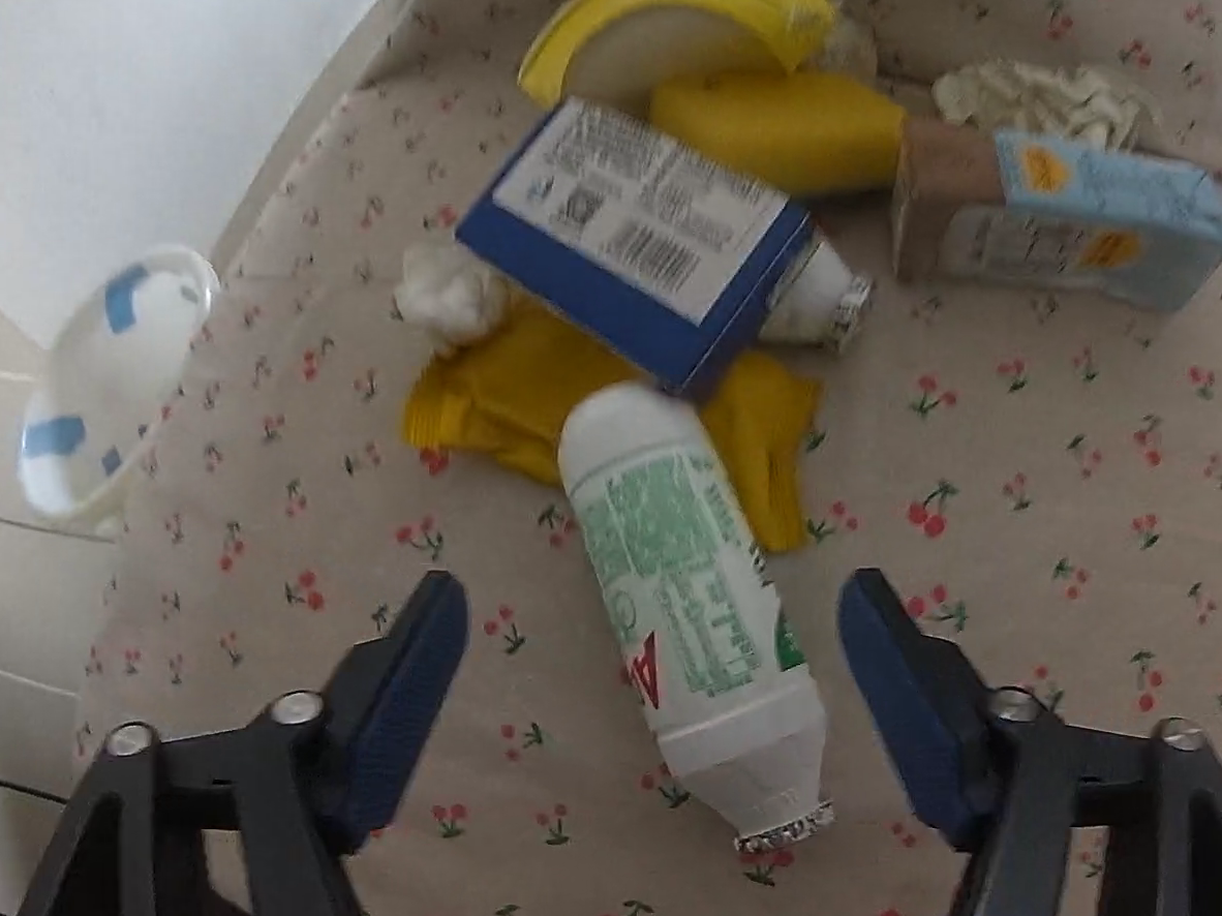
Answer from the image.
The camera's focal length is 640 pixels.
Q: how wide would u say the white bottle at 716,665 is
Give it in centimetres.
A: The white bottle at 716,665: about 3.6 centimetres.
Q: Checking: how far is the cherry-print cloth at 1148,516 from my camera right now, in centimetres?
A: 15.4 centimetres, roughly.
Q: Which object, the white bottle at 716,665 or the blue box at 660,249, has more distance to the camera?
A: The blue box is deeper.
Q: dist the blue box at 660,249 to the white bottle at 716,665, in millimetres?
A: Just about 100 millimetres.
